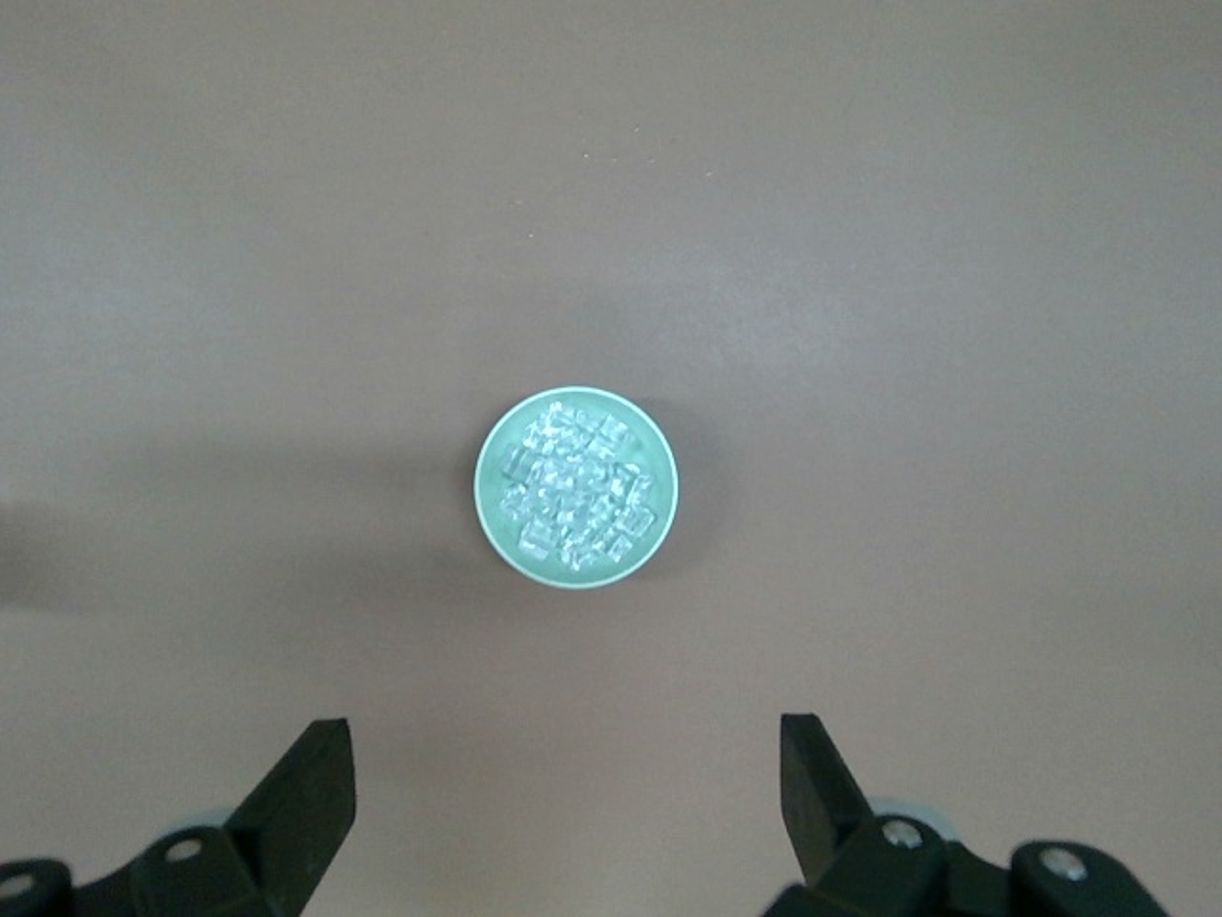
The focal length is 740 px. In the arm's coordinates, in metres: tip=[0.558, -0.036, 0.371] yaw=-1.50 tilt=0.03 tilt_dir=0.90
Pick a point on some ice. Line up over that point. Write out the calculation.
Ice: pixel (577, 486)
Going straight down, the gripper lands at: (607, 498)
Gap right in the image ≈ -0.020 m
Gap up in the image ≈ 0.008 m
Image right, in the arm's axes = (cos(yaw), sin(yaw)) = (cos(-1.50), sin(-1.50)) = (0.071, -0.997)
Image up, in the arm's axes = (-sin(yaw), cos(yaw)) = (0.997, 0.071)
Move = gap right × image right + gap up × image up = -0.020 × (0.071, -0.997) + 0.008 × (0.997, 0.071) = (0.007, 0.021) m
Target = tip + move = (0.558, -0.036) + (0.007, 0.021) = (0.565, -0.015) m
Distance to move = √(0.007² + 0.021²) = 0.022 m
Lined up to begin with (within 0.02 m)? 0.022 ≥ 0.02, so no
